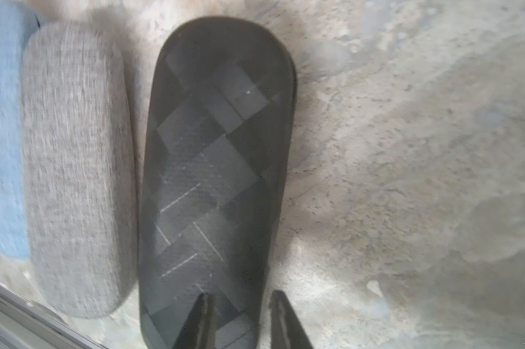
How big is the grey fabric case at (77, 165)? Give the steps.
Real span ≈ 15.6 cm
Opposite edges: (70, 22), (86, 317)
Span in pixels = √((86 - 70)² + (317 - 22)²) = 295 px
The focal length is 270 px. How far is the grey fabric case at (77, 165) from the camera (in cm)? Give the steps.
Distance from the camera = focal length × real span / span in pixels = 270 × 15.6 / 295 = 14.3 cm
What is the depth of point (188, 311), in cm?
11.0
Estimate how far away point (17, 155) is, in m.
0.168
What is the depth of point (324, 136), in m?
0.120
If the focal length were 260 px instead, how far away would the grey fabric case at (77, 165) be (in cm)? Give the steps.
Distance from the camera = focal length × real span / span in pixels = 260 × 15.6 / 295 = 13.7 cm
